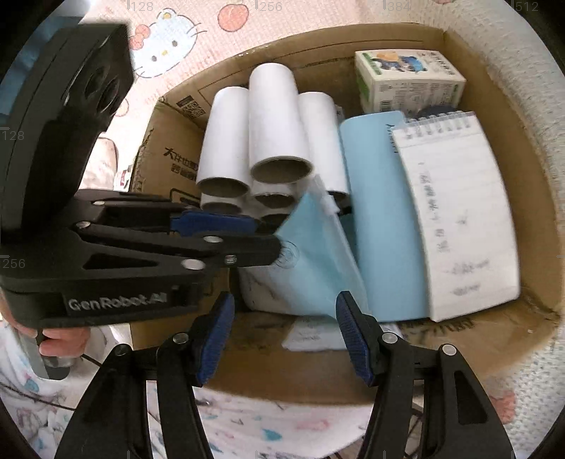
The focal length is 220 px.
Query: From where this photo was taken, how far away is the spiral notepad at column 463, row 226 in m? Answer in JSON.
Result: {"result_m": 0.094}
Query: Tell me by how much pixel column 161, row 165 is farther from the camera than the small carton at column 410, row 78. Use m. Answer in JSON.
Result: {"result_m": 0.074}
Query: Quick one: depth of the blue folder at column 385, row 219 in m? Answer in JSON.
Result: {"result_m": 0.127}
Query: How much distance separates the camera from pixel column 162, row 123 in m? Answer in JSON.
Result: {"result_m": 0.167}
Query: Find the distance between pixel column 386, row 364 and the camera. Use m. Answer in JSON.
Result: {"result_m": 0.065}
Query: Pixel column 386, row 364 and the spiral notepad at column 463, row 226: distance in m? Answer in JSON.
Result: {"result_m": 0.090}
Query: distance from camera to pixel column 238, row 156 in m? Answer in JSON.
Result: {"result_m": 0.148}
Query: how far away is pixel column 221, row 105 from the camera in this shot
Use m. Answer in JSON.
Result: {"result_m": 0.152}
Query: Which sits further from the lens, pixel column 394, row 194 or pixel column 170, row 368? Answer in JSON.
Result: {"result": "pixel column 394, row 194"}
